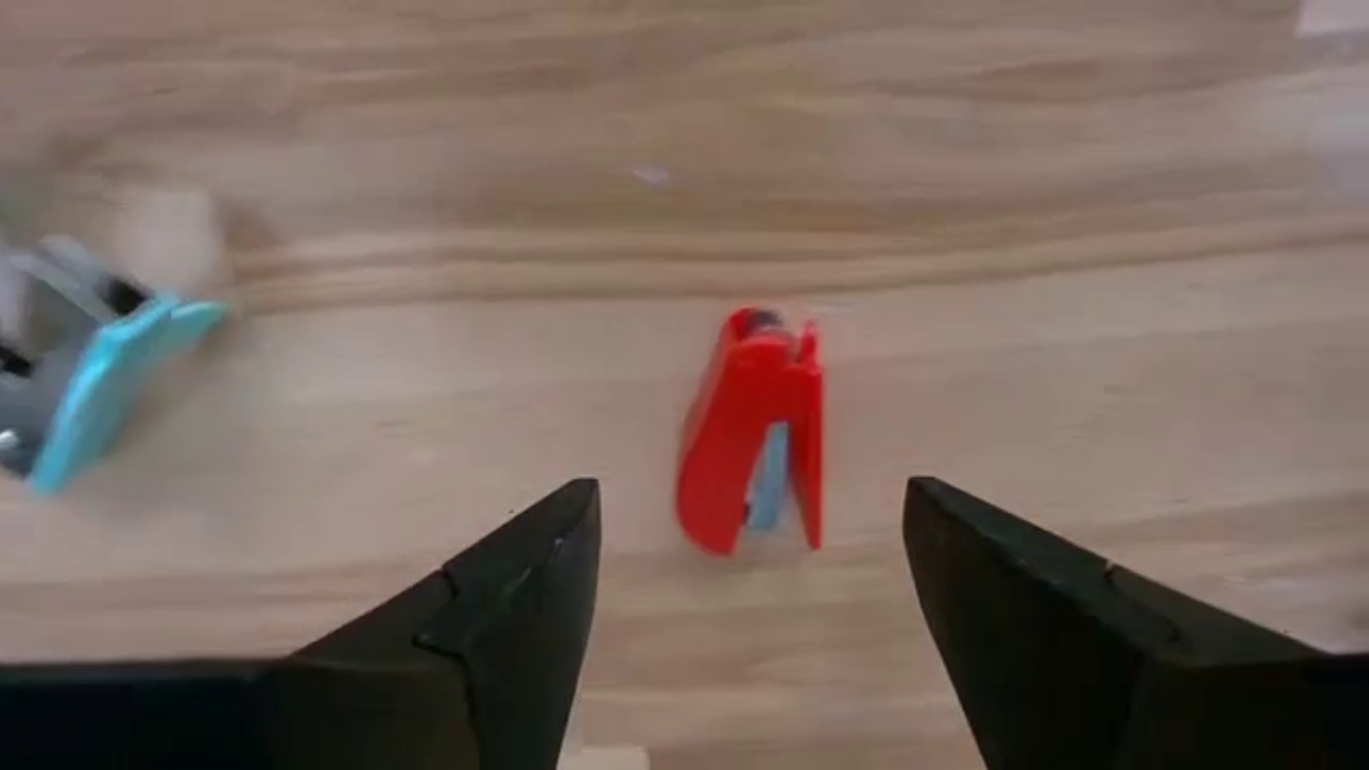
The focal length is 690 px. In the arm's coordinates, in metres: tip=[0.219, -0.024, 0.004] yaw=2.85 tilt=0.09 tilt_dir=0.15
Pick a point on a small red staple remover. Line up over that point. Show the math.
Small red staple remover: at (749, 458)
Where the gripper would land: (762, 459)
Offset right in the image ~ -0.002 m
Offset up in the image ~ 0.000 m
Image right, in the arm's axes = (cos(yaw), sin(yaw)) = (cos(2.85), sin(2.85)) = (-0.958, 0.287)
Image up, in the arm's axes = (-sin(yaw), cos(yaw)) = (-0.287, -0.958)
Move = offset right * image right + offset up * image up = -0.002 * (-0.958, 0.287) + 0.000 * (-0.287, -0.958) = (0.002, -0.001) m
New position = tip + move = (0.219, -0.024) + (0.002, -0.001) = (0.221, -0.025) m
Length of the move = sqrt(0.002**2 + (-0.001)**2) = 0.002 m
Lined up to begin with (within 0.02 m)? 0.002 < 0.02, so yes
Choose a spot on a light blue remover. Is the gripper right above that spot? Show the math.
Light blue remover: at (93, 386)
Where the gripper would land: (762, 459)
Offset right in the image ~ -0.103 m
Offset up in the image ~ 0.018 m
Image right, in the arm's axes = (cos(yaw), sin(yaw)) = (cos(2.85), sin(2.85)) = (-0.958, 0.287)
Image up, in the arm's axes = (-sin(yaw), cos(yaw)) = (-0.287, -0.958)
Move = offset right * image right + offset up * image up = -0.103 * (-0.958, 0.287) + 0.018 * (-0.287, -0.958) = (0.094, -0.047) m
New position = tip + move = (0.219, -0.024) + (0.094, -0.047) = (0.313, -0.071) m
Length of the move = sqrt(0.094**2 + (-0.047)**2) = 0.105 m
Lined up (within 0.02 m)? 0.105 >= 0.02, so no
